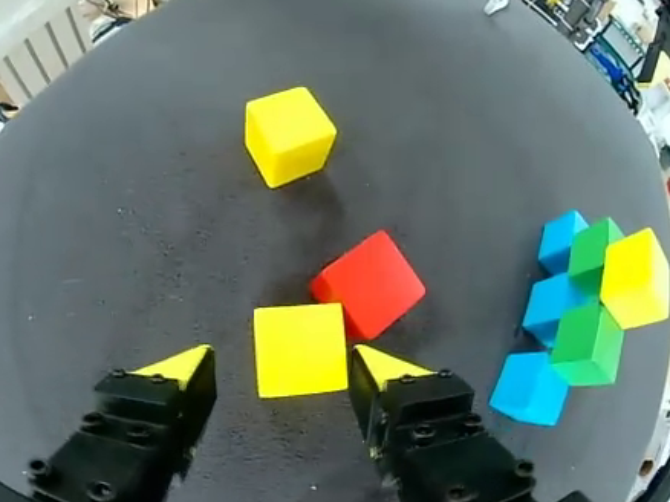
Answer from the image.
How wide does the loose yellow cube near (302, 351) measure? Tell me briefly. Around 3.0cm, I'd say.
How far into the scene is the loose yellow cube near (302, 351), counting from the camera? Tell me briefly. Roughly 9.7cm.
